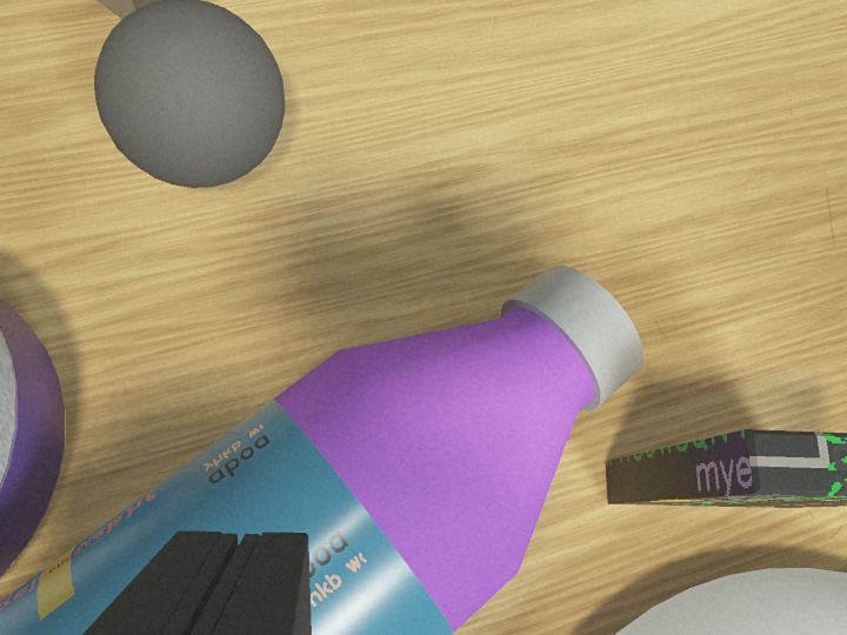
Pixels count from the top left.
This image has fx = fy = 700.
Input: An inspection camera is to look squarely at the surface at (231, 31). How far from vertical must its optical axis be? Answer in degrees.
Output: 36
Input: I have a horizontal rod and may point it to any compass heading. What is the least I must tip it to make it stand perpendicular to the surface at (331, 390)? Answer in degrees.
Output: 45
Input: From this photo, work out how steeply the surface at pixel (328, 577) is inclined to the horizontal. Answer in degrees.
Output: 8
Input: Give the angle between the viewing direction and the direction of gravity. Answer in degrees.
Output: 18
